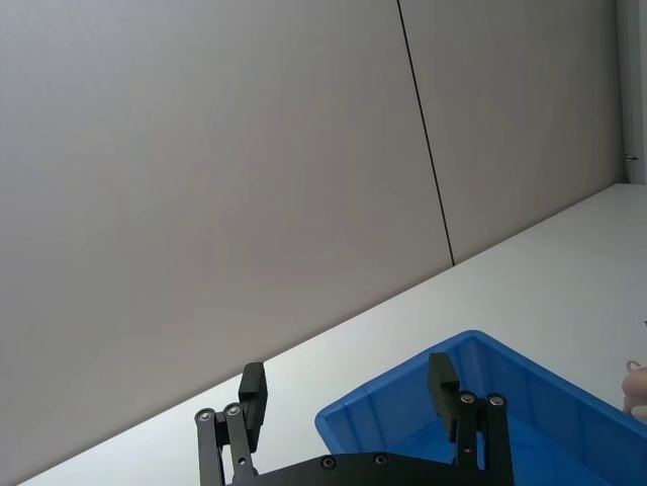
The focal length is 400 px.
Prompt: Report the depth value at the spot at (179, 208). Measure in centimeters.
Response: 50.6 centimeters

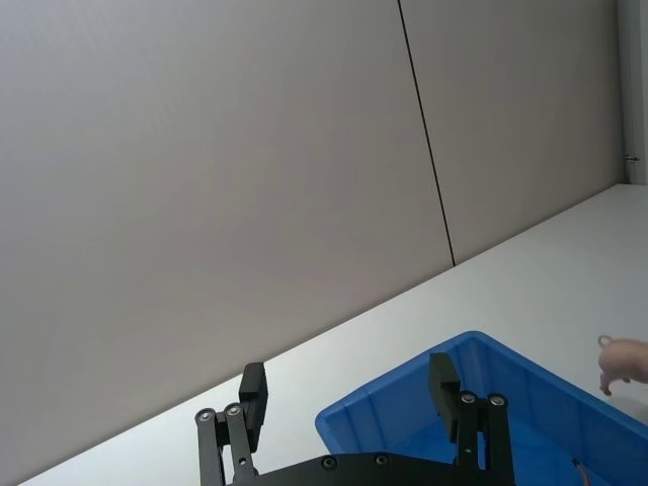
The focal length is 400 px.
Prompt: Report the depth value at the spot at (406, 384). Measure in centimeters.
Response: 36.6 centimeters

